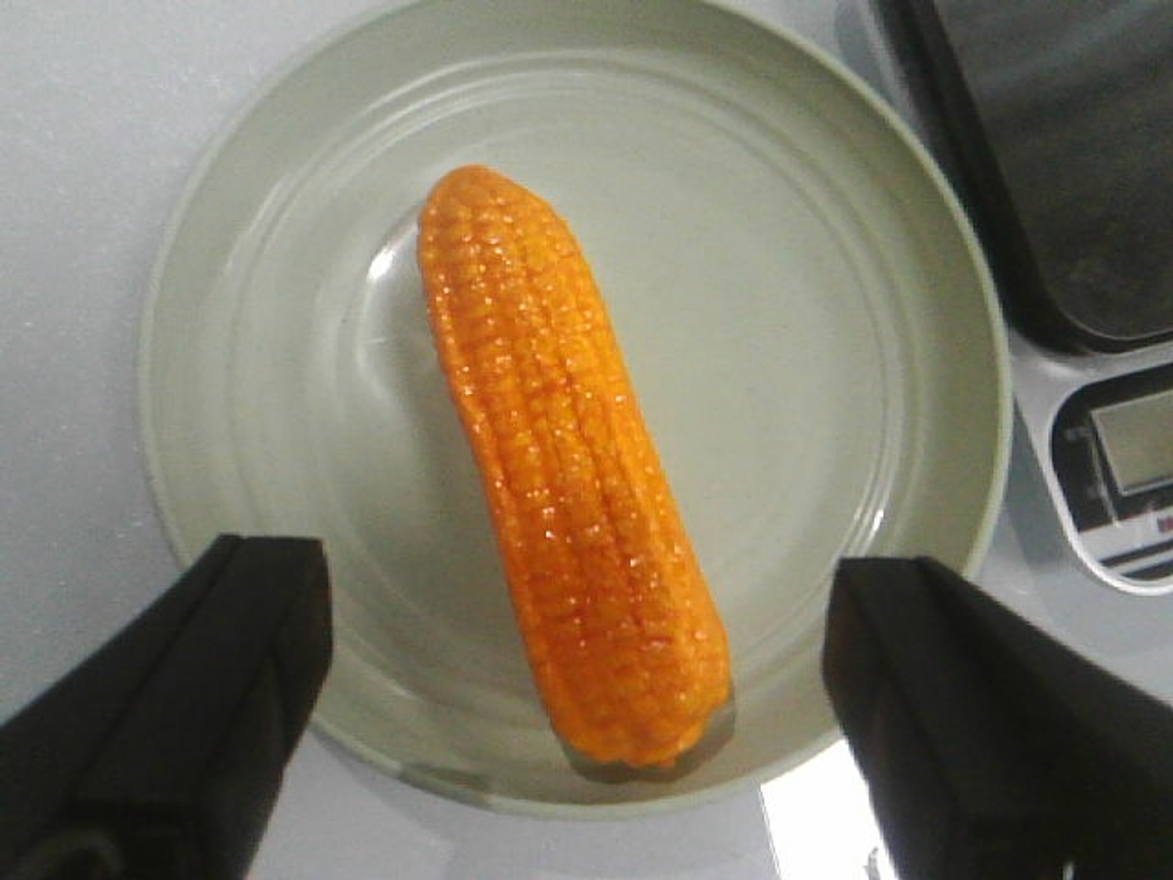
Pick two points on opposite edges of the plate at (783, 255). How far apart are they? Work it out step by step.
Real size: about 19.2 cm
Opposite edges: (142, 408), (1007, 408)
Size in the image = 1007 - 142 = 865 px
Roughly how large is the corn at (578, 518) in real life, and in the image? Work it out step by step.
Real size: about 13.6 cm
Opposite edges: (451, 173), (669, 763)
Size in the image = sqrt((669 - 451)^2 + (763 - 173)^2) = 629 px
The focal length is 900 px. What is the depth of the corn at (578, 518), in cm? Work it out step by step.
Depth = focal length * real size / size in the image = 900 * 13.6 / 629 = 19.5 cm
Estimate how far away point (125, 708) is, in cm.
7.7
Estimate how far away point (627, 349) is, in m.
0.228
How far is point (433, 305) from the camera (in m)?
0.199
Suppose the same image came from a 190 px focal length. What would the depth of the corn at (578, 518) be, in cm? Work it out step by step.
Depth = focal length * real size / size in the image = 190 * 13.6 / 629 = 4.1 cm
